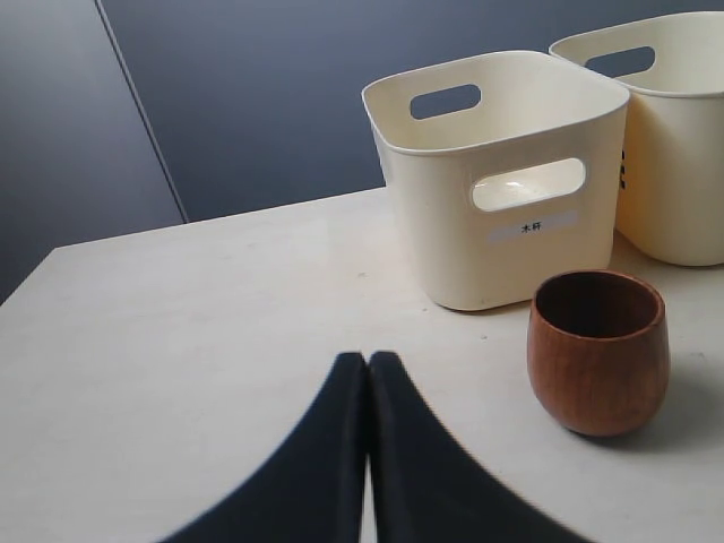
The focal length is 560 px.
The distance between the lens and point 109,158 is 107.2cm.
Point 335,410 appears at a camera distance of 9.0cm.
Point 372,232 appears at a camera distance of 63.3cm.
